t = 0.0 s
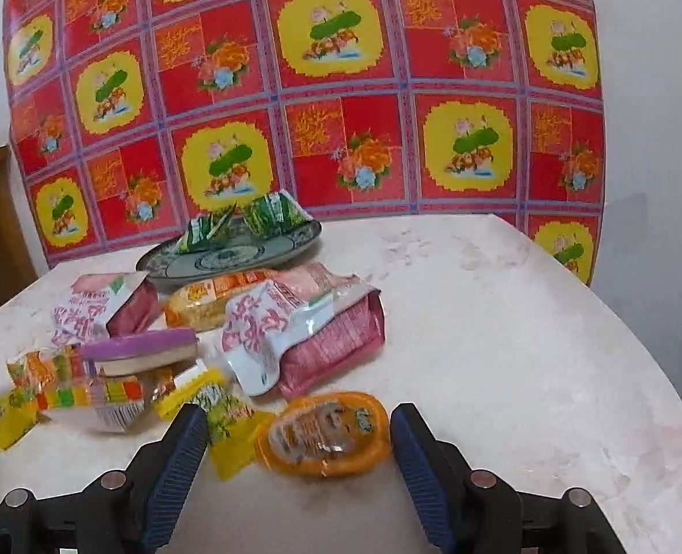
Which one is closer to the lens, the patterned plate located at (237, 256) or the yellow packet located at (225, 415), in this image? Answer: The yellow packet
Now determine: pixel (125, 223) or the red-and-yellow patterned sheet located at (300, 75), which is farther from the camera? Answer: Pixel (125, 223)
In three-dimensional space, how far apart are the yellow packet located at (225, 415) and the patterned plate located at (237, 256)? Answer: 0.215 m
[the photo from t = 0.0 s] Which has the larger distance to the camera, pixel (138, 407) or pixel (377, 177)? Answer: Pixel (377, 177)
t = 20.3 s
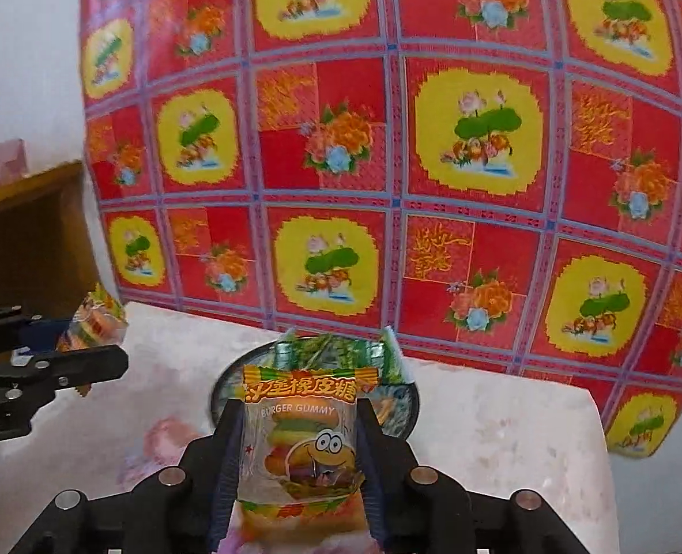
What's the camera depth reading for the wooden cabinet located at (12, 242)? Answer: 0.465 m
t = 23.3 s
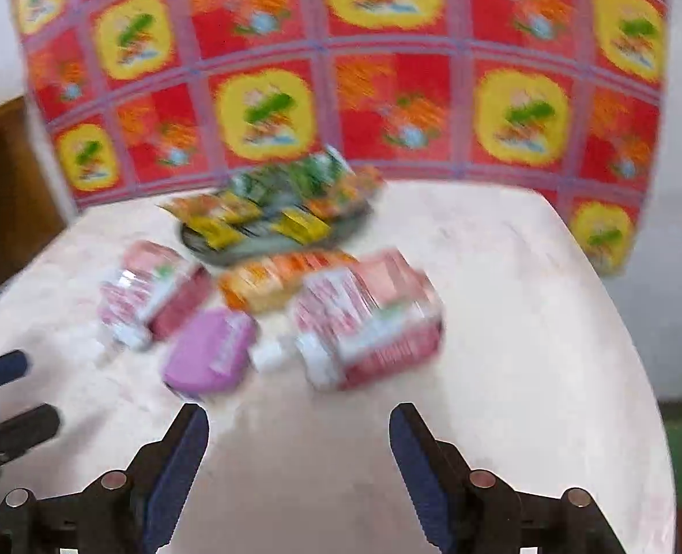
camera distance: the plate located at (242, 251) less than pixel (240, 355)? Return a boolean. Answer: False
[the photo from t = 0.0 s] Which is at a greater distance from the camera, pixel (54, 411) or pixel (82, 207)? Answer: Pixel (82, 207)
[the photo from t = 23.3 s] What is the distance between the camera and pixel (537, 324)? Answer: 0.192 m
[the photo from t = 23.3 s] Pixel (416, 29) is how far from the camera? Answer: 0.294 m
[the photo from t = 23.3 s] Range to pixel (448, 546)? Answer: 0.060 m
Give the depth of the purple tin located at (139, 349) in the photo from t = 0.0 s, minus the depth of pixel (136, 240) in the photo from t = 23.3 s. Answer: -0.196 m
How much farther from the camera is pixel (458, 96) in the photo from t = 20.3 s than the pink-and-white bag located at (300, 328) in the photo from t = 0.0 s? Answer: 0.128 m
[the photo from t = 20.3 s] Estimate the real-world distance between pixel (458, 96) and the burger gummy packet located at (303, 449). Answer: 0.290 m
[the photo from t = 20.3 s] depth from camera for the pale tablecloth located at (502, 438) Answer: 0.247 m
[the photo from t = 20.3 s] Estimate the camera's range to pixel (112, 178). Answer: 0.414 m
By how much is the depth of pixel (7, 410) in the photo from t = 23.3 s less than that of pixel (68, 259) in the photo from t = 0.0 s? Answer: 0.296 m
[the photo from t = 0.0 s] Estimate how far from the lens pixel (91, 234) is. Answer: 0.436 m
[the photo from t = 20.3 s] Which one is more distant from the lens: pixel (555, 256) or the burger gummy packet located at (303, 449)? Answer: Pixel (555, 256)
